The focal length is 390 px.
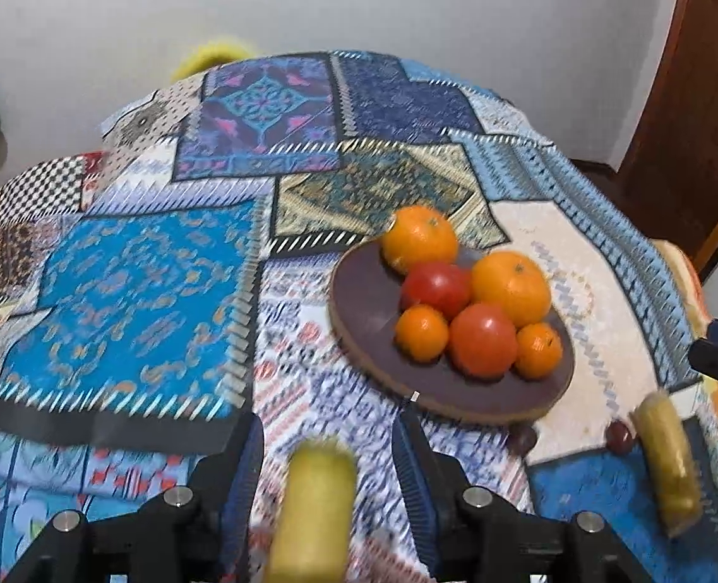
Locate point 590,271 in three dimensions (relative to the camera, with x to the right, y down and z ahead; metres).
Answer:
(0.228, -0.024, 0.335)

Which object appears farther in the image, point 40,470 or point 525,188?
point 525,188

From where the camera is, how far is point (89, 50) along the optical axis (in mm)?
870

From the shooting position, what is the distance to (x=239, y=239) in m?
0.34

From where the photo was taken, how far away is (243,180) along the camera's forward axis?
1.379 feet

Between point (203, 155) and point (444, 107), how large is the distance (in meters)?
0.35

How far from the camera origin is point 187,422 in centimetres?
20.4

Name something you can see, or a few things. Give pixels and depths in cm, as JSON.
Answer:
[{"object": "yellow cylinder", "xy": [307, 554], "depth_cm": 13.8}, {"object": "dark round plate", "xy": [373, 320], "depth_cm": 26.9}, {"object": "table", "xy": [139, 295], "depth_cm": 27.2}]

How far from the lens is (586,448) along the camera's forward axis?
8.70 inches

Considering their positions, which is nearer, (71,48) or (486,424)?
(486,424)

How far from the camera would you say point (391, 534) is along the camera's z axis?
0.17 m

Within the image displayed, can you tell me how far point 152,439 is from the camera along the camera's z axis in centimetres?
19.1

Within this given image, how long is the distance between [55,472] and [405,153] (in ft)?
1.55

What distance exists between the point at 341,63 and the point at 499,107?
0.895 ft

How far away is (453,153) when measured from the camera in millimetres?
473

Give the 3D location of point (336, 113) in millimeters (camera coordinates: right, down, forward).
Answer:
(-27, -238, 480)

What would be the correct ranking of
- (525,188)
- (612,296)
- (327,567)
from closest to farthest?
1. (327,567)
2. (612,296)
3. (525,188)

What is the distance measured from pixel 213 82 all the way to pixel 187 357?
0.46 meters
